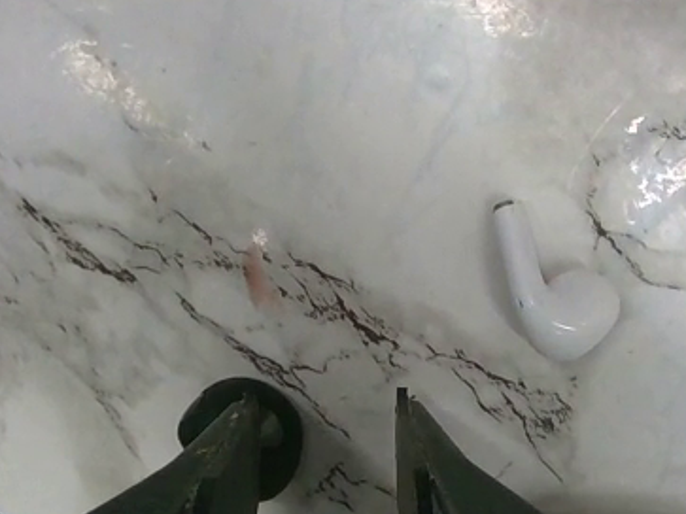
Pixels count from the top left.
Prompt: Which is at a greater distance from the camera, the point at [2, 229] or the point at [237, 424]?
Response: point at [2, 229]

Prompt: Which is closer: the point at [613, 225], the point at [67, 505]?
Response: point at [613, 225]

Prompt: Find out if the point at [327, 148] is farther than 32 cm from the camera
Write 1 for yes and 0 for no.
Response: 0

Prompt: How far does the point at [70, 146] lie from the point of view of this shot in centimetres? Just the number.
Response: 16.1

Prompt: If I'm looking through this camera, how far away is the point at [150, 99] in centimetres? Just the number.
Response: 15.6

